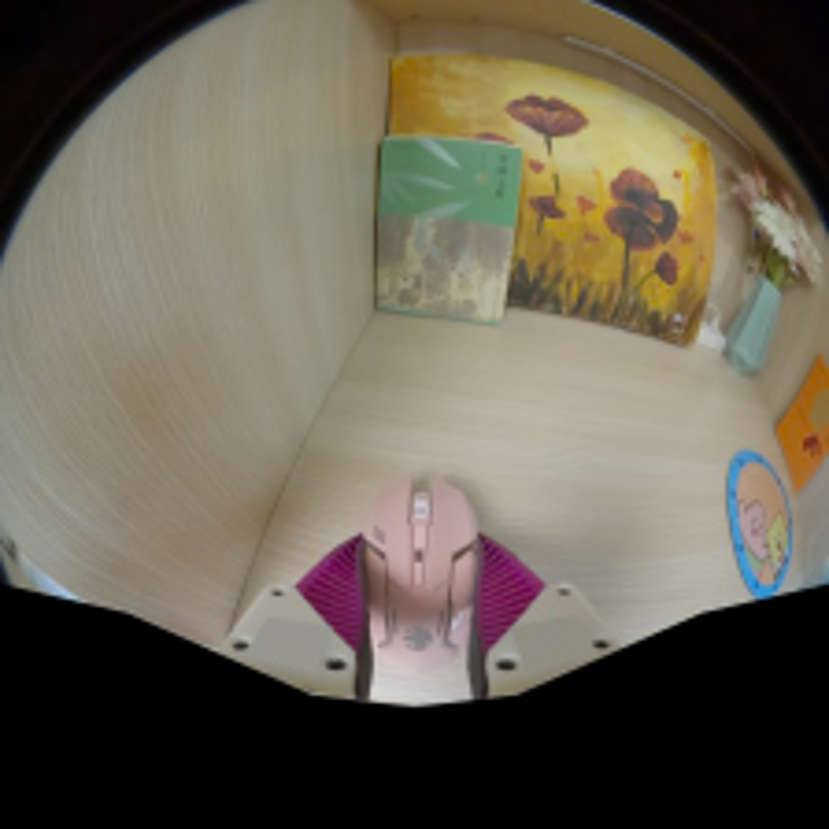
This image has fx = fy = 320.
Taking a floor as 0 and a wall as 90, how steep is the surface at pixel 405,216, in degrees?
77°.
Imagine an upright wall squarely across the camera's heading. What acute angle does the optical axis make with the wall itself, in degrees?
42°.
